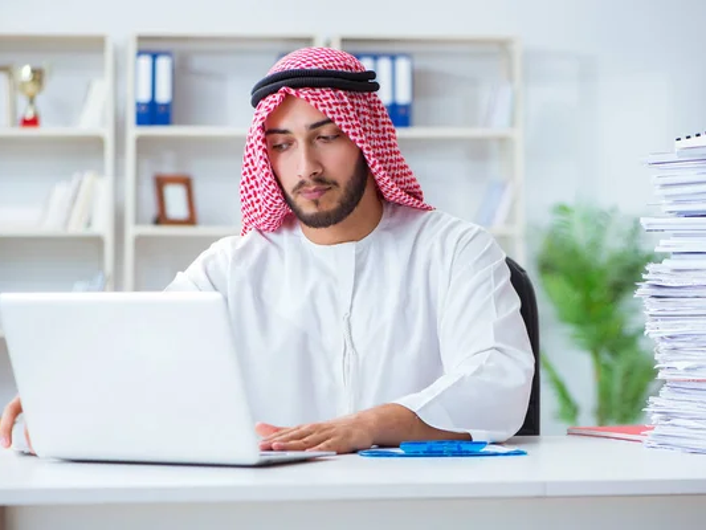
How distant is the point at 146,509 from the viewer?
1194 millimetres

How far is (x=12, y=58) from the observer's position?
17.1 ft

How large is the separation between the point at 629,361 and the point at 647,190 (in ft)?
2.90

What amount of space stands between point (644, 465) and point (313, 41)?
3.98 m

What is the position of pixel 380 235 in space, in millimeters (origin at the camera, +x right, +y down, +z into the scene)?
(57, -61, 2392)

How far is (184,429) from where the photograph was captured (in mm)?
1326

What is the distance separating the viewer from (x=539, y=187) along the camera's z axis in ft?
17.8

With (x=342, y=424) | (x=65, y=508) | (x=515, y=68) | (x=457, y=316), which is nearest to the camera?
(x=65, y=508)

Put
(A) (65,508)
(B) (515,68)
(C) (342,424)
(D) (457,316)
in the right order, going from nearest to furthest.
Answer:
(A) (65,508)
(C) (342,424)
(D) (457,316)
(B) (515,68)

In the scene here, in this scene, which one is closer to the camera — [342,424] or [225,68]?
[342,424]

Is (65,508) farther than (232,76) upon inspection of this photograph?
No

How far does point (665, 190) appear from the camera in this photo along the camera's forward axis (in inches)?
64.2

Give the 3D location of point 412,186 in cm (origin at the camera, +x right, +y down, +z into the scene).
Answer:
(12, -16, 244)

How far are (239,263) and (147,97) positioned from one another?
2.76 m

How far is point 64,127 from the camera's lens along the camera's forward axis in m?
4.96

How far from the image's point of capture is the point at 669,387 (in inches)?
64.8

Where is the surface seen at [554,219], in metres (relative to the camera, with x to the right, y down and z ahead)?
(0.93, -0.21, 5.36)

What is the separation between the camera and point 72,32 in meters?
5.03

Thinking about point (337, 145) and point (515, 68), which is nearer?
point (337, 145)

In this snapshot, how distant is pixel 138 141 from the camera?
5258 mm

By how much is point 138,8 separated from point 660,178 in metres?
4.03

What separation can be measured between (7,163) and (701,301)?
4.16m

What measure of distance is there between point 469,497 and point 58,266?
425 cm
